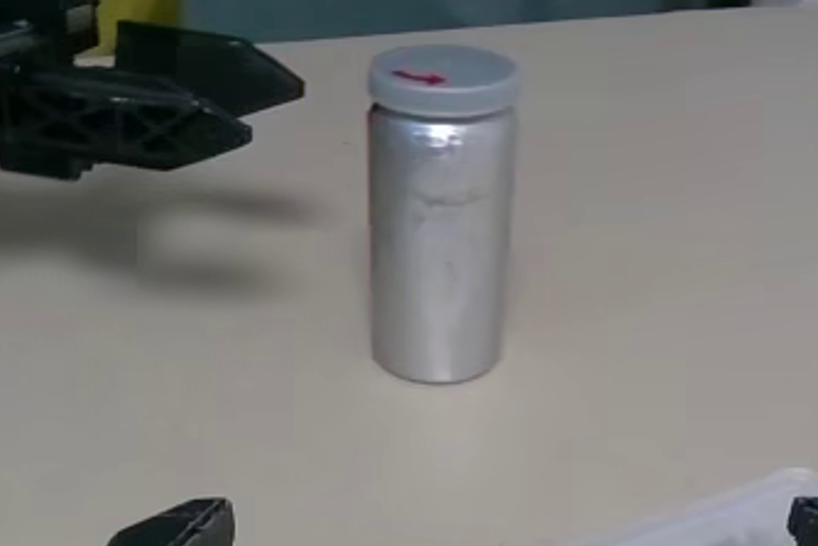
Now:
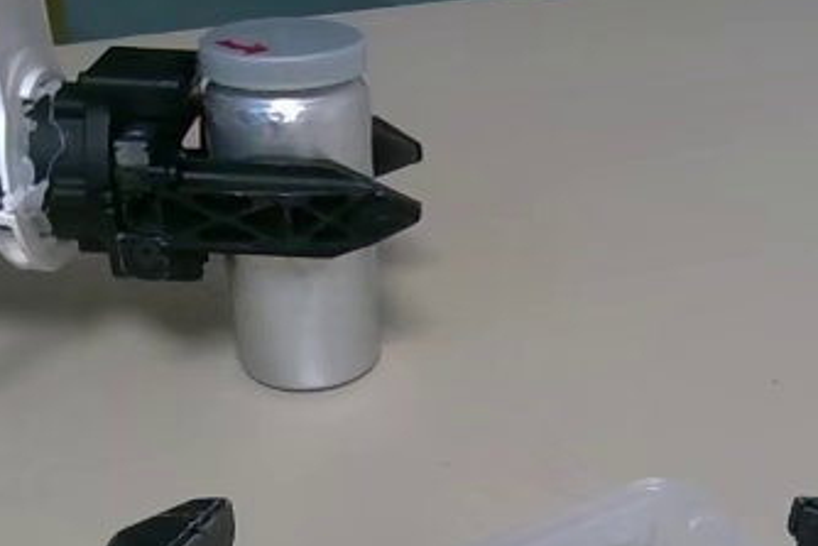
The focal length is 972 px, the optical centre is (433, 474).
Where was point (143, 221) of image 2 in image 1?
moved
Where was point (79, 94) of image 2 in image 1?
moved
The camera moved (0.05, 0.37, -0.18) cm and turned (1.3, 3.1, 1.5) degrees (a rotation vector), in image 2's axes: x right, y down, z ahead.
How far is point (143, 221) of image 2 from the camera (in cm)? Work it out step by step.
Same point in image 1: it moved, so can't triangulate
Estimated depth ≈ 30.3 cm
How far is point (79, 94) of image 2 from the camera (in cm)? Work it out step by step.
Same point in image 1: it moved, so can't triangulate
Estimated depth ≈ 29.5 cm
